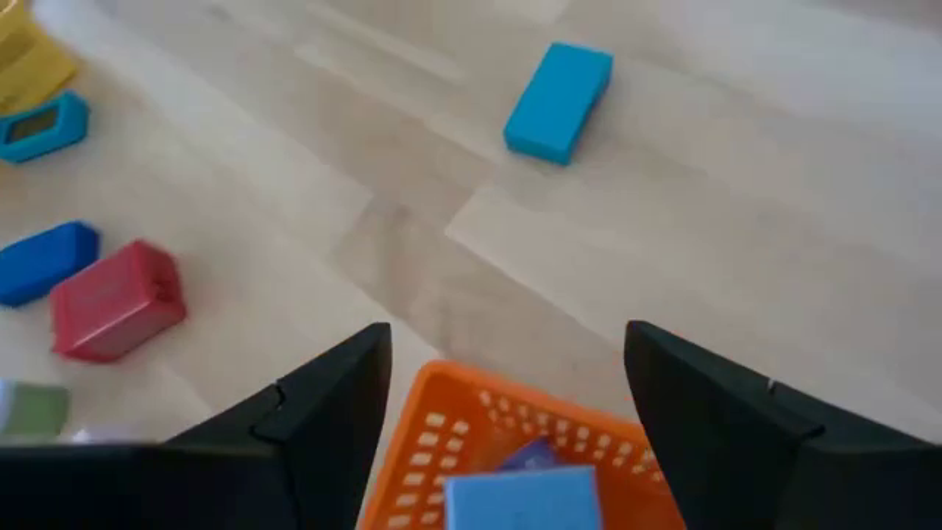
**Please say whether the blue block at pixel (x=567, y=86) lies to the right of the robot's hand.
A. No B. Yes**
B

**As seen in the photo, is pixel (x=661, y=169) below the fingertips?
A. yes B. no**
B

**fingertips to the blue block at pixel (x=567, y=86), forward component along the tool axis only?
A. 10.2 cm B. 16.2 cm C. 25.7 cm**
B

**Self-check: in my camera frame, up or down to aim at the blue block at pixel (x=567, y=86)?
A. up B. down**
A

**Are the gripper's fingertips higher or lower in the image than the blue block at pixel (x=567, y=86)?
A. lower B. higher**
A

